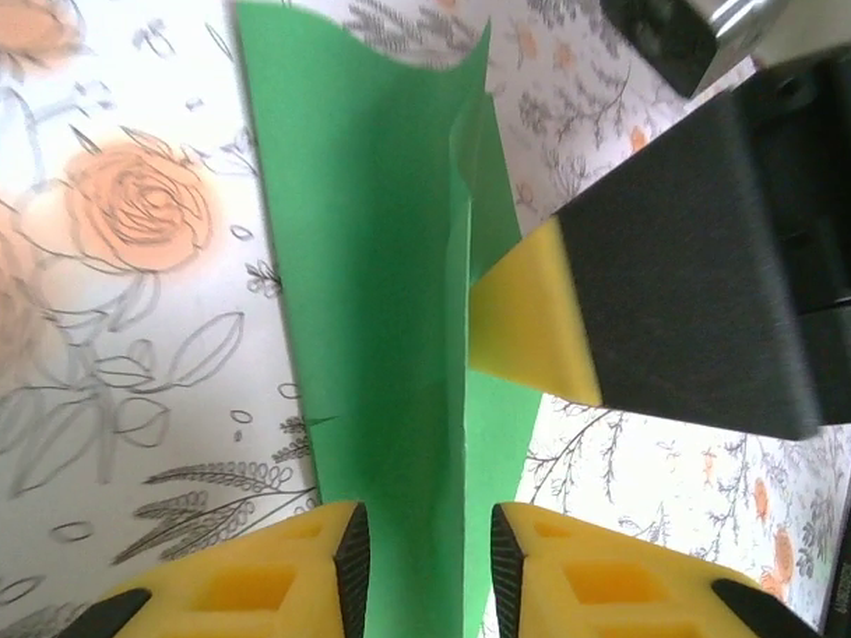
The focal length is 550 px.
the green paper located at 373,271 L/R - Left.
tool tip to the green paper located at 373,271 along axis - 2.6 inches.
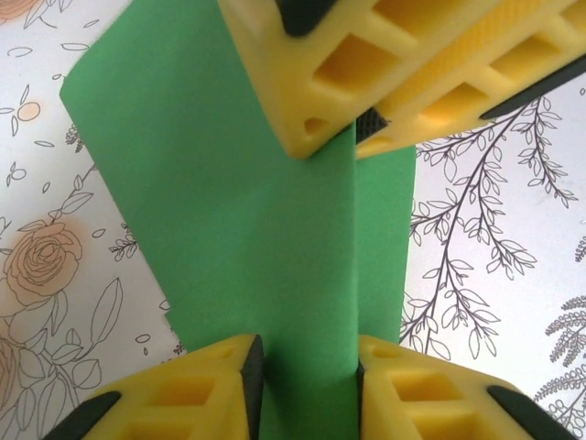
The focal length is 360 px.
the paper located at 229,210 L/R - Left.
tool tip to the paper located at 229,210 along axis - 1.1 inches.
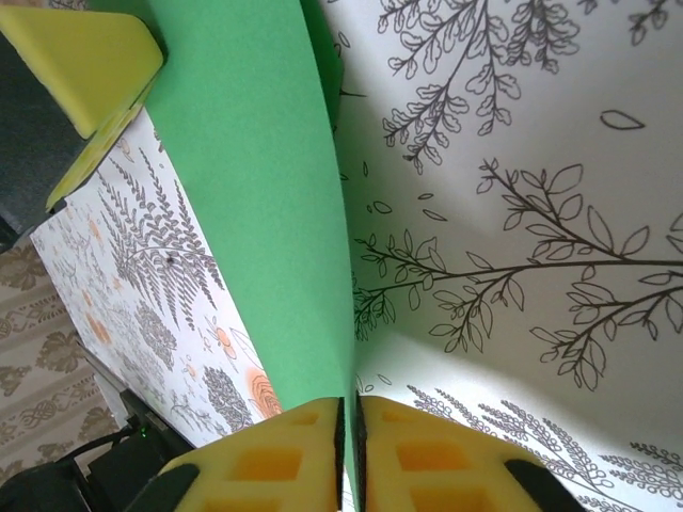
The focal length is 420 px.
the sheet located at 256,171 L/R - Left.
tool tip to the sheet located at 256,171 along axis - 2.1 inches.
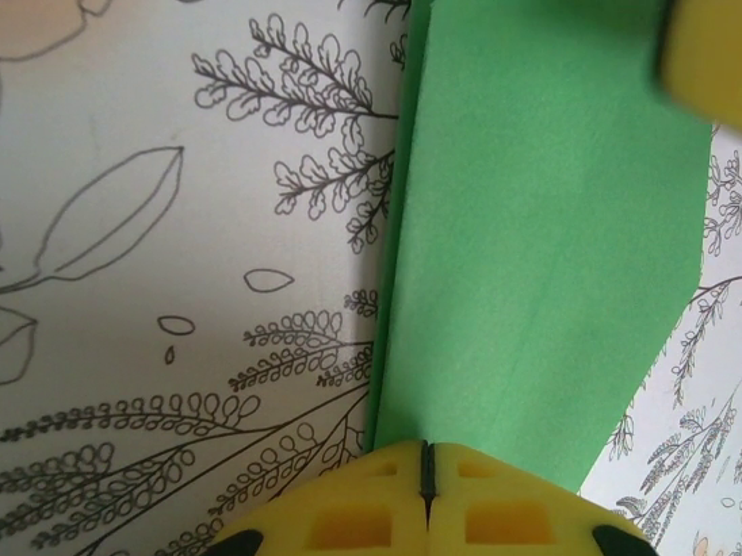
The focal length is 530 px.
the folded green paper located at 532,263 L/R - Right.
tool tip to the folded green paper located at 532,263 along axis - 0.7 inches.
